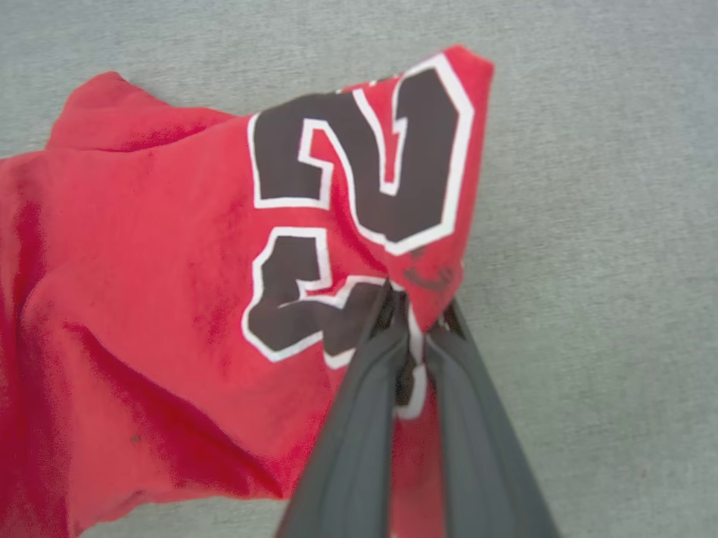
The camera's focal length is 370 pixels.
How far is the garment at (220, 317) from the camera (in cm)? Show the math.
Actual span: about 16.4 cm
Edges: (205, 109), (234, 497)
Span in pixels = sqrt((234 - 205)^2 + (497 - 109)^2) = 389 px
Depth = focal length * actual span / span in pixels = 370 * 16.4 / 389 = 15.6 cm
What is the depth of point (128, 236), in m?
0.152
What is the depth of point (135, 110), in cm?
16.8
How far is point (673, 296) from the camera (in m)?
0.165
